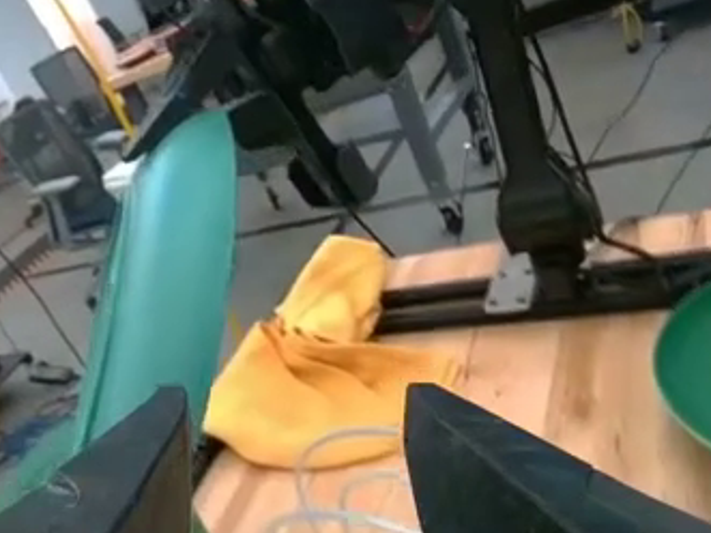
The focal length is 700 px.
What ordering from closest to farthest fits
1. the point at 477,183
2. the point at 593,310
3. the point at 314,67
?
the point at 314,67
the point at 593,310
the point at 477,183

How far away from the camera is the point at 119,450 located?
0.08m

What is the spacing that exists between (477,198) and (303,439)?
7.415ft

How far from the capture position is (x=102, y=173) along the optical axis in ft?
10.31

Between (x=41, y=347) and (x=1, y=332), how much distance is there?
455mm

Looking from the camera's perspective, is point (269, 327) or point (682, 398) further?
point (269, 327)

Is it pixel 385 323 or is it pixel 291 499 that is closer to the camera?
pixel 291 499

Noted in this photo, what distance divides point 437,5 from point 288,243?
2914mm

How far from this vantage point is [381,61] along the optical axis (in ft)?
1.16

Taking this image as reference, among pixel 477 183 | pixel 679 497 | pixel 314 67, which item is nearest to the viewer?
pixel 314 67

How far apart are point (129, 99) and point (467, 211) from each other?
4.936ft

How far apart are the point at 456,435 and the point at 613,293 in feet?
2.47

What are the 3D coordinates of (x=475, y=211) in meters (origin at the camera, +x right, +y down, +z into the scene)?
(0.446, -0.208, 2.817)

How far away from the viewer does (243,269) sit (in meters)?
3.25

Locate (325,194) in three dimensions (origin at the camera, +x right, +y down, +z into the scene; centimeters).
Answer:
(-1.8, -4.0, 39.1)

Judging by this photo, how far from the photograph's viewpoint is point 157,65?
2705 mm

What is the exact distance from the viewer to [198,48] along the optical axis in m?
0.33

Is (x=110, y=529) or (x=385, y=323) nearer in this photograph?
(x=110, y=529)

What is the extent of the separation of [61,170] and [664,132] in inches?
102.69

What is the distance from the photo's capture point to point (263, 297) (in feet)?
9.75

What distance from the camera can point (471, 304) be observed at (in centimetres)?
87.6

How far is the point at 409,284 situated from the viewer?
0.96 m

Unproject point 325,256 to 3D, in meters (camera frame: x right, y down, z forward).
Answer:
(-0.044, -0.012, 0.950)
